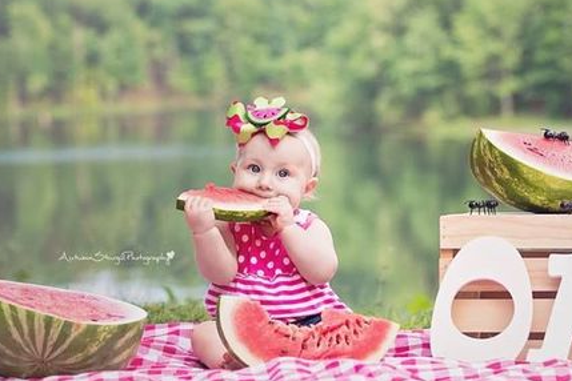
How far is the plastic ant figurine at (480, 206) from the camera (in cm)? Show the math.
Endpoints: (466, 203), (498, 203)
True size ≈ 10.6 cm
Size in pixels = 498 - 466 = 32 px
Focal length ≈ 1370 px
Distance = focal length * true size / size in pixels = 1370 * 10.6 / 32 = 453.8 cm
